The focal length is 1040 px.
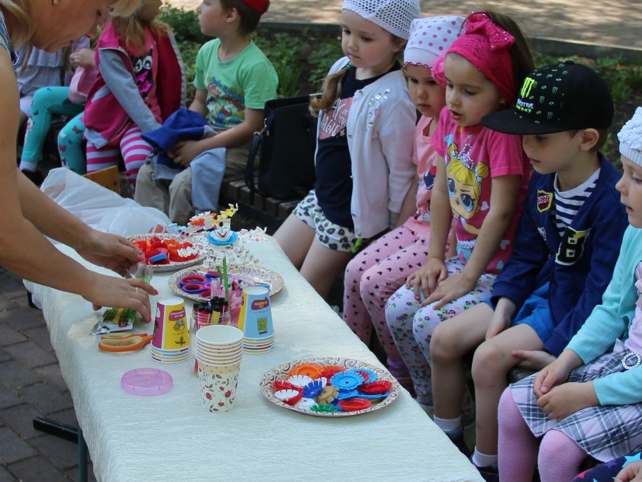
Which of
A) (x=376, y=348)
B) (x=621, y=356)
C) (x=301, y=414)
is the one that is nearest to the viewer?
(x=301, y=414)

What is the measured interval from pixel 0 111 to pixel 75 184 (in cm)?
160

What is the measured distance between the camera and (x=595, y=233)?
3108 mm

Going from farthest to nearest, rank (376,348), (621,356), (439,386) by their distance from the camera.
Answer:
(376,348), (439,386), (621,356)

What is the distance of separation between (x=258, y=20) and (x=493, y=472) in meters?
2.46

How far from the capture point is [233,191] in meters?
5.23

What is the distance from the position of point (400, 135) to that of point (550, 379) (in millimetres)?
1335

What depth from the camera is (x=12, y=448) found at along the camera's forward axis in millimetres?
3771

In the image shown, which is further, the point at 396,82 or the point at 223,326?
the point at 396,82

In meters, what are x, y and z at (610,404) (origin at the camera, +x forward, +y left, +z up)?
(2.71, -0.76, -0.43)

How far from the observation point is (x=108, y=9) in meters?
2.52

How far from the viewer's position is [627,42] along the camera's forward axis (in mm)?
7644

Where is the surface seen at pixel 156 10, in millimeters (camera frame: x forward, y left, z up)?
(5241, 825, 1159)

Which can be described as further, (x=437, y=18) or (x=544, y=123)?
(x=437, y=18)

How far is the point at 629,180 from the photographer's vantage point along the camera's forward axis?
2701 mm

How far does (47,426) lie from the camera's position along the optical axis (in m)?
3.82

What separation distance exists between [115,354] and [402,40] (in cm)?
187

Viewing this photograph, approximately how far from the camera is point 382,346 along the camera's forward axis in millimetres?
3944

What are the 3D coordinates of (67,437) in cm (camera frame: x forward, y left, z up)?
(381, 92, -71)

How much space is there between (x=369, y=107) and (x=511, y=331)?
1.16 meters

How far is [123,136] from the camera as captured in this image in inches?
206

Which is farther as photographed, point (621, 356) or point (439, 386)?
point (439, 386)

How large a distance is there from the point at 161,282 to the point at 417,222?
3.70ft
